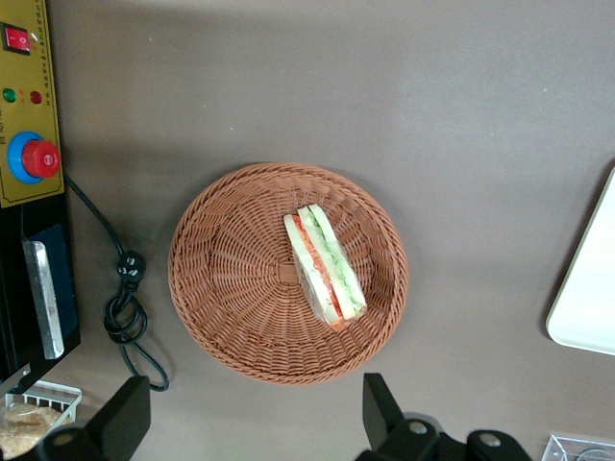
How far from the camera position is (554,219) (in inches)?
18.36

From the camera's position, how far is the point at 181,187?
484 millimetres

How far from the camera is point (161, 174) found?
481 mm

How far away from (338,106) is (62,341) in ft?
1.557

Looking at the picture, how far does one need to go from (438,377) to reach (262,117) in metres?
0.438

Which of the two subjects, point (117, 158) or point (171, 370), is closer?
point (117, 158)

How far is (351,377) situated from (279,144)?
350 millimetres

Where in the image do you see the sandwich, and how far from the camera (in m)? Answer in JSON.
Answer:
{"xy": [326, 267], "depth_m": 0.405}

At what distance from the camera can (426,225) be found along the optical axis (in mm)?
478

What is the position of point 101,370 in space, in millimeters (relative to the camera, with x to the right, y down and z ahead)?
(-325, 210, 576)

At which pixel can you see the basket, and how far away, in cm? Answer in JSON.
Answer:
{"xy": [230, 289], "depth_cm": 51.0}

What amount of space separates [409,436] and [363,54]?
420 millimetres

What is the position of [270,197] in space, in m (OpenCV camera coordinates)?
(-0.050, -0.048, 0.468)

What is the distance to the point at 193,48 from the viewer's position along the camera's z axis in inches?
17.17

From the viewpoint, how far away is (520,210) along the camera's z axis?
0.466 m

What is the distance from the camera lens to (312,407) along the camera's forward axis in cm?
57.1

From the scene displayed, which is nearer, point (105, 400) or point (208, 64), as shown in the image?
point (208, 64)

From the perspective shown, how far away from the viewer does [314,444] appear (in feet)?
1.937

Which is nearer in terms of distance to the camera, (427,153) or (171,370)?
(427,153)
